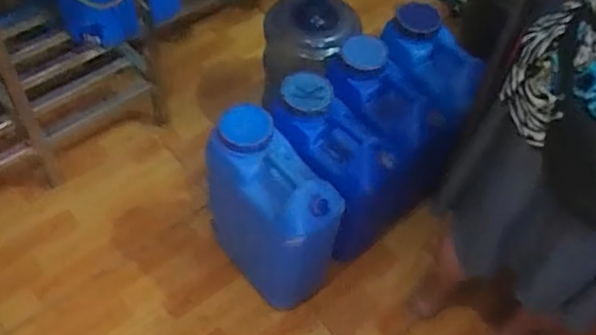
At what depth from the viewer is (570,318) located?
116.7cm

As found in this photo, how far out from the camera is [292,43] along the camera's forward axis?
1.565 meters

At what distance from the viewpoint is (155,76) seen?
1696 millimetres

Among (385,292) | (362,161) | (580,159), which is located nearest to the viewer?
(580,159)

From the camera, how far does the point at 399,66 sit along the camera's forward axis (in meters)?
1.571

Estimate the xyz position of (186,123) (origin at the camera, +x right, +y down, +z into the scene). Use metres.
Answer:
(-0.321, -0.127, 1.782)

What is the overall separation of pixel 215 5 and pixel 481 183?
44.82 inches

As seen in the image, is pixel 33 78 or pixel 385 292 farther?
pixel 33 78

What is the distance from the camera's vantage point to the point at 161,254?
153.4 centimetres

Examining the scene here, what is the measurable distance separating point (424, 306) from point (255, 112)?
608 millimetres

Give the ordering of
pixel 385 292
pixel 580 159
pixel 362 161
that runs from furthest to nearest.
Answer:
1. pixel 385 292
2. pixel 362 161
3. pixel 580 159

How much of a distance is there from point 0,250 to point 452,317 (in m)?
1.117

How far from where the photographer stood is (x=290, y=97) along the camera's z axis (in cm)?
137.9

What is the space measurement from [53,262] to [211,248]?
39.7 cm

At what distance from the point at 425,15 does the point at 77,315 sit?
1130 mm

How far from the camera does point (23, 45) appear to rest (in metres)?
1.753

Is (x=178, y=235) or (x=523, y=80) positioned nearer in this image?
(x=523, y=80)

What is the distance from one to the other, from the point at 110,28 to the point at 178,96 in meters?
0.272

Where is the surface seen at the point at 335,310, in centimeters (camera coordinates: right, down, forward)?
(9.3, 35.3, 152.5)

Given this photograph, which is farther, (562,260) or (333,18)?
(333,18)

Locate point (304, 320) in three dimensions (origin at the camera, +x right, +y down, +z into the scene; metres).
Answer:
(0.017, 0.374, 1.510)

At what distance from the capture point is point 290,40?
61.70 inches

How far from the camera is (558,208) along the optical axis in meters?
1.006
